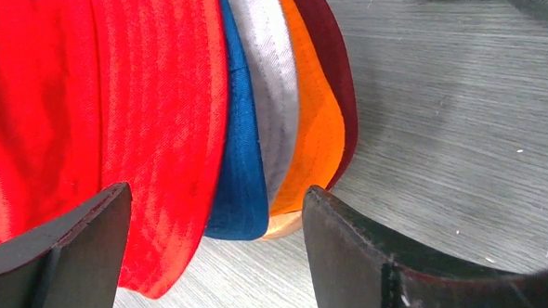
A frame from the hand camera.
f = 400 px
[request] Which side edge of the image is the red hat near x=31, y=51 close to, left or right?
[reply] left
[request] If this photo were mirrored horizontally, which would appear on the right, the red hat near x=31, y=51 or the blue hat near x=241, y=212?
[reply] the red hat
